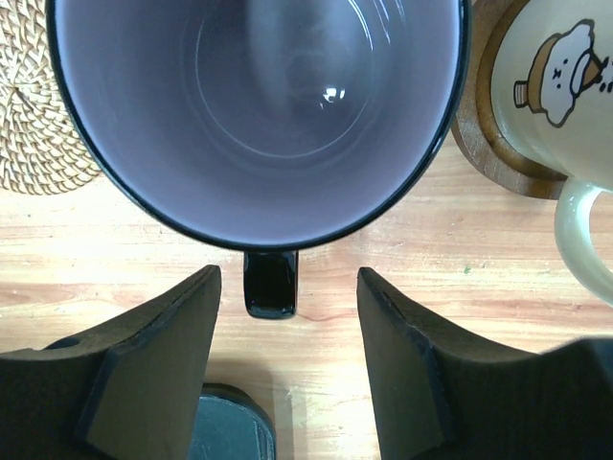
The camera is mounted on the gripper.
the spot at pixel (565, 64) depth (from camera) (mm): 110
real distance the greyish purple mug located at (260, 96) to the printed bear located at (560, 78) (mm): 108
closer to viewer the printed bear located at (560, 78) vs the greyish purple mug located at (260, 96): printed bear
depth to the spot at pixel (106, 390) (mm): 64
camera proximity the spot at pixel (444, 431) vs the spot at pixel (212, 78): spot at pixel (444, 431)
